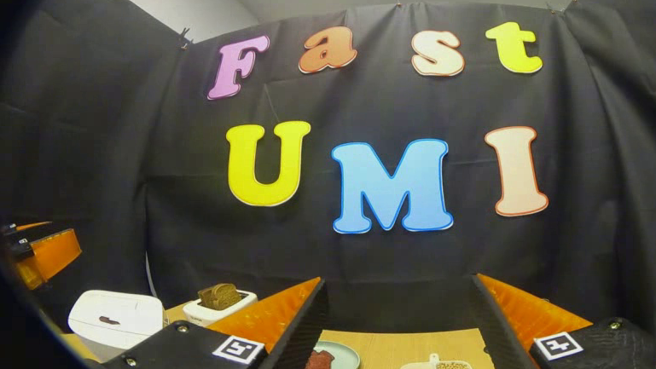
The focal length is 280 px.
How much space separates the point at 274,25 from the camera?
1.035 m

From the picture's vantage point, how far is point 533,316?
82mm

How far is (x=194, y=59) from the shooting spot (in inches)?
44.55

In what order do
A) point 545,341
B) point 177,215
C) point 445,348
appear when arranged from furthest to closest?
point 177,215, point 445,348, point 545,341

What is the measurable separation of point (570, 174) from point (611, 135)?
0.706 ft

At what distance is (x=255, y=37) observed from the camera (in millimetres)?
1044

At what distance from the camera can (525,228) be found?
2.022ft

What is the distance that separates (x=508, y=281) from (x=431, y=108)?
642mm

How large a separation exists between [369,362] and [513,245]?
531mm

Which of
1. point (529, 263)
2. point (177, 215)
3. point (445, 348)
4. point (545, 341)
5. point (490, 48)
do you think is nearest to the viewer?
point (545, 341)

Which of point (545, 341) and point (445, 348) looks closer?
point (545, 341)

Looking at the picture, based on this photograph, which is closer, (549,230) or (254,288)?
(549,230)

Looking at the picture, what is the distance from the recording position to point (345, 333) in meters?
0.693

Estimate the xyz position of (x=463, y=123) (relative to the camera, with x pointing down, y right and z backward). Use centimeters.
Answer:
(-20.5, 39.9, -72.5)

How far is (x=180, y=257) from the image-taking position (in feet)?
3.220

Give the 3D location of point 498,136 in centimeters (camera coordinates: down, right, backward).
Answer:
(-15.7, 49.6, -68.0)

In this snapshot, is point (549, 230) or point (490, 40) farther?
point (490, 40)

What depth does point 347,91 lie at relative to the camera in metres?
0.862

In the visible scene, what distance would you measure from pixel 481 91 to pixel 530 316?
85.3 centimetres

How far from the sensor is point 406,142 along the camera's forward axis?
77.0cm

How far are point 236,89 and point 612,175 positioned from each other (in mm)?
1358

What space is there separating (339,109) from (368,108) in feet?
0.316

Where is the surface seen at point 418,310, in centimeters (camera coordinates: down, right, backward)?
(42.2, 23.6, -68.6)
